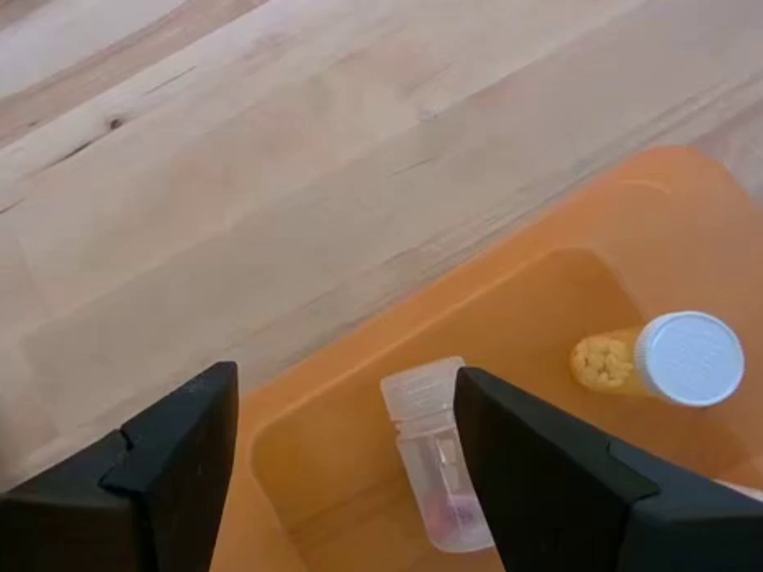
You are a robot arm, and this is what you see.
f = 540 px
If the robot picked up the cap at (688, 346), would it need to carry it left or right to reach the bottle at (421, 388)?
Left.
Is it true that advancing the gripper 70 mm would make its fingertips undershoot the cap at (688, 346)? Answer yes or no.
No.
